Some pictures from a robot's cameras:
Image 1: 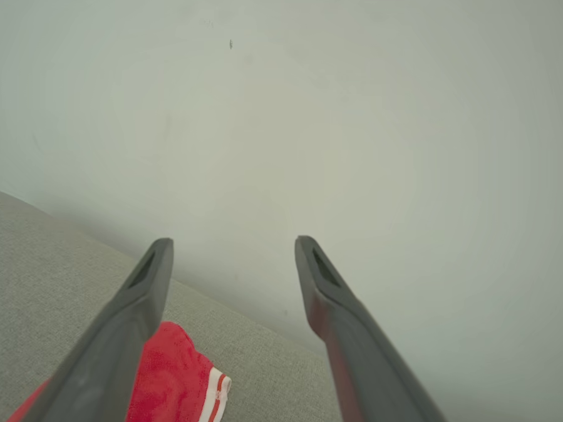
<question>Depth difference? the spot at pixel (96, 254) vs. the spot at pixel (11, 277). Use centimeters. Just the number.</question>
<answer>7</answer>
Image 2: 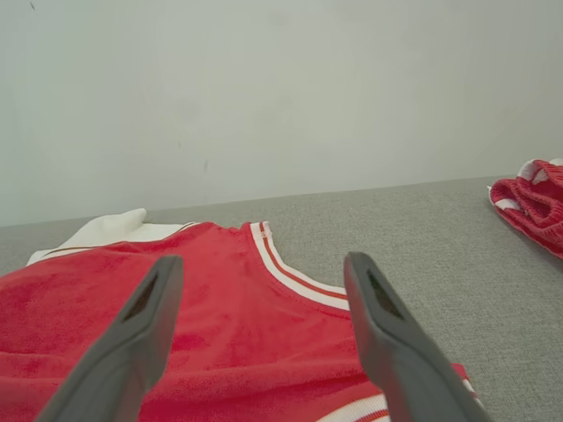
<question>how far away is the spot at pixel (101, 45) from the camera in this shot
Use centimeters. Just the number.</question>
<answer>57</answer>
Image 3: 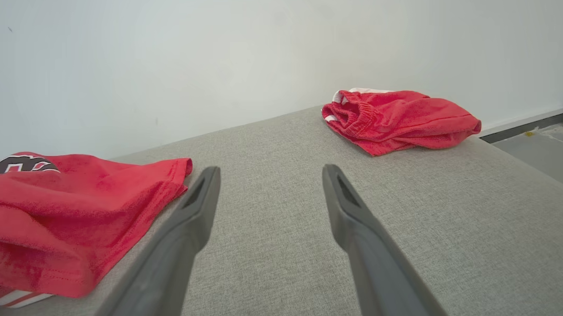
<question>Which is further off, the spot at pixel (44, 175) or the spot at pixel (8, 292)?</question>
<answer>spot at pixel (44, 175)</answer>
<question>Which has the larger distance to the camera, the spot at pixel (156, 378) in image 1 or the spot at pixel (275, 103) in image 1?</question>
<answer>spot at pixel (275, 103) in image 1</answer>
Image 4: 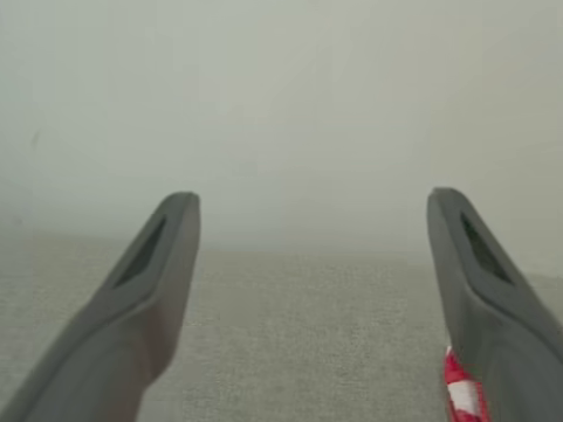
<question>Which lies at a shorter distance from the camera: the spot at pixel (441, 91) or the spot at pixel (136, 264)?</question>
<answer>spot at pixel (136, 264)</answer>
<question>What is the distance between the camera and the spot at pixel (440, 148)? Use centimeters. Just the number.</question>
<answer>49</answer>
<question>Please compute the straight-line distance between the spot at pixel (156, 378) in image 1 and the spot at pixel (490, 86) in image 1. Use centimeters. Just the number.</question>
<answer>37</answer>
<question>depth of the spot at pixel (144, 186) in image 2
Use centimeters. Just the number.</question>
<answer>64</answer>
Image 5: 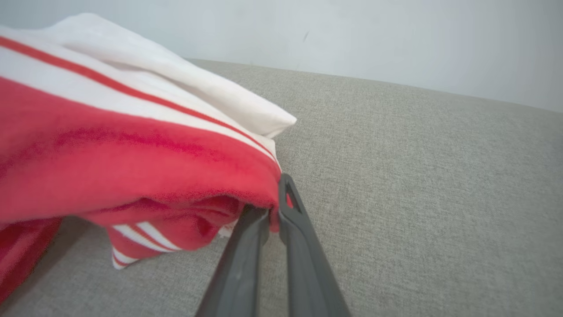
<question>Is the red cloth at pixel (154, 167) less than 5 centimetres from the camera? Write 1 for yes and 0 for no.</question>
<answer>0</answer>
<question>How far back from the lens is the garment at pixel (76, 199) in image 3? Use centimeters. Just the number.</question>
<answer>22</answer>
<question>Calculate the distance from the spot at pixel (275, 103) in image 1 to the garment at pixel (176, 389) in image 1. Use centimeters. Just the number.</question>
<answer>31</answer>
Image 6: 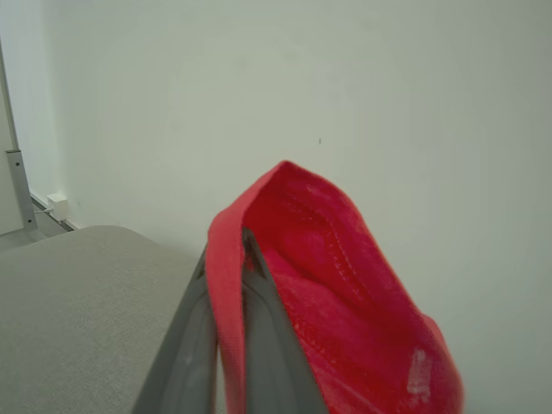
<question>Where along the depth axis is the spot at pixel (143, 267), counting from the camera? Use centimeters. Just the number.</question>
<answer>45</answer>
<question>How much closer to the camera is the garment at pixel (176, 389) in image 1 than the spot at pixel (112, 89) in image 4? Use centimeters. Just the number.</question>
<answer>30</answer>
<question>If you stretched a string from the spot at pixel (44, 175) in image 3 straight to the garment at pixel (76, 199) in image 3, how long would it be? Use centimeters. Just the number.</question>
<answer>6</answer>
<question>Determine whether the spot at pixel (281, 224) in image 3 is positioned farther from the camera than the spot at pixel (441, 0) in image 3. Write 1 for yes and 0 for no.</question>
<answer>0</answer>
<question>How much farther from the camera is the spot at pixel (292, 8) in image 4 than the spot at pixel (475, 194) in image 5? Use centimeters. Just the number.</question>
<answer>29</answer>
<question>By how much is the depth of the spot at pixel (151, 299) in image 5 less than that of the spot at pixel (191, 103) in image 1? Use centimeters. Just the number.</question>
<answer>29</answer>
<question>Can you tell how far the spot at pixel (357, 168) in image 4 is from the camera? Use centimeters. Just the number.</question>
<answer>50</answer>
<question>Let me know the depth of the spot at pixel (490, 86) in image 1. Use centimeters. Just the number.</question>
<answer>30</answer>
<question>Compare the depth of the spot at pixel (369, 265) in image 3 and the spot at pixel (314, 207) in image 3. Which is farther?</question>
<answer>spot at pixel (314, 207) in image 3</answer>
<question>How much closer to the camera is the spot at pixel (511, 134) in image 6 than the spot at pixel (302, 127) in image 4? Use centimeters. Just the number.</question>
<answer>13</answer>
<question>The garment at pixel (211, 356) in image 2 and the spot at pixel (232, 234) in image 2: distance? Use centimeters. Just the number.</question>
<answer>16</answer>
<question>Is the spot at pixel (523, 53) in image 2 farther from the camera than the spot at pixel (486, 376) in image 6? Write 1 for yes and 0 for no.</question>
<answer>1</answer>
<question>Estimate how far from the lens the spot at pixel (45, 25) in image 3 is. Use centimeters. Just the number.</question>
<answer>47</answer>
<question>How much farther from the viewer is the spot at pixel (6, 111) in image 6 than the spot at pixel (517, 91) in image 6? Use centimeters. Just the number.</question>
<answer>40</answer>
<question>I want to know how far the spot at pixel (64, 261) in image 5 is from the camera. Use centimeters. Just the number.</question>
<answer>12</answer>
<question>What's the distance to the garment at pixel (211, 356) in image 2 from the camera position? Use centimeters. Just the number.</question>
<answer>23</answer>
